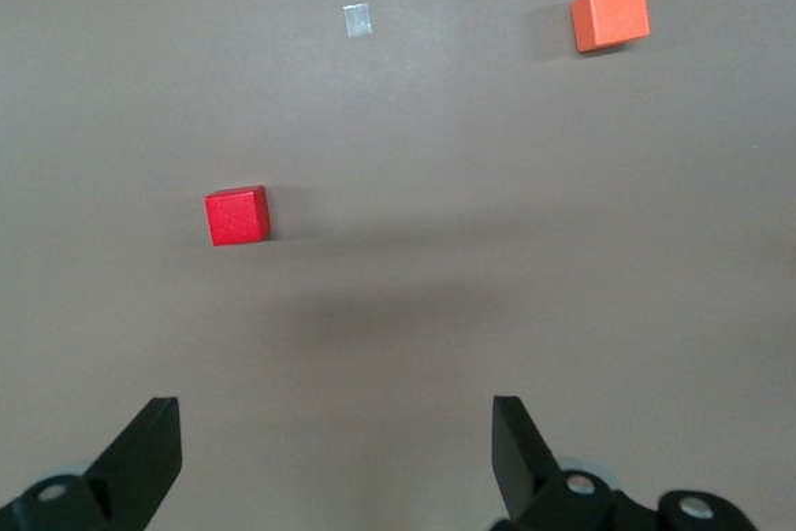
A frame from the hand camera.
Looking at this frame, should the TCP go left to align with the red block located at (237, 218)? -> yes
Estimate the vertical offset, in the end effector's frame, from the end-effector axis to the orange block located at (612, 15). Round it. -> The gripper's vertical error to the orange block located at (612, 15), expressed in its own frame, is 0.21 m up.
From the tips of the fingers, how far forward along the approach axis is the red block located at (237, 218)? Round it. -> Along the gripper's pointing direction, the red block located at (237, 218) lies ahead of the fingertips by 0.34 m.
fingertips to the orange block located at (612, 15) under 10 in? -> no
